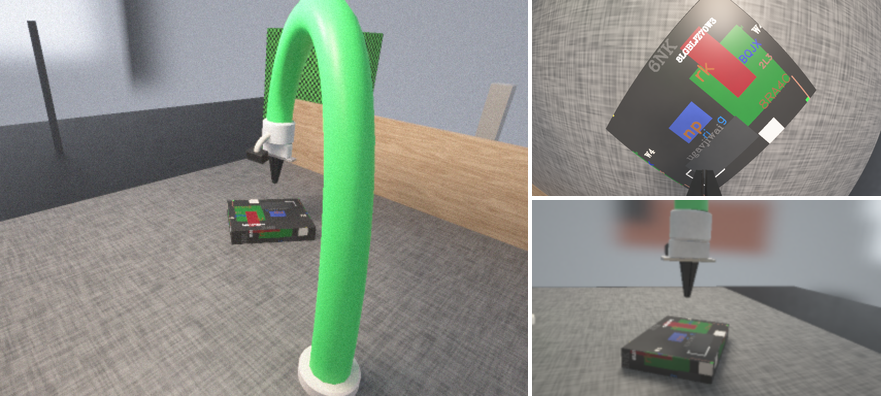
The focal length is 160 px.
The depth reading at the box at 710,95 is 159 mm.
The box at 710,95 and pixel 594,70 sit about 174 mm from each other.
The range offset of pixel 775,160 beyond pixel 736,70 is 70 mm.
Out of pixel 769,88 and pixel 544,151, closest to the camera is pixel 769,88.
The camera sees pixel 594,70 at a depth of 189 mm.
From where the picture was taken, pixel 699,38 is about 146 mm away.
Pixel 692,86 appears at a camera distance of 157 mm.
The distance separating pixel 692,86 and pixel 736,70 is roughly 46 mm.
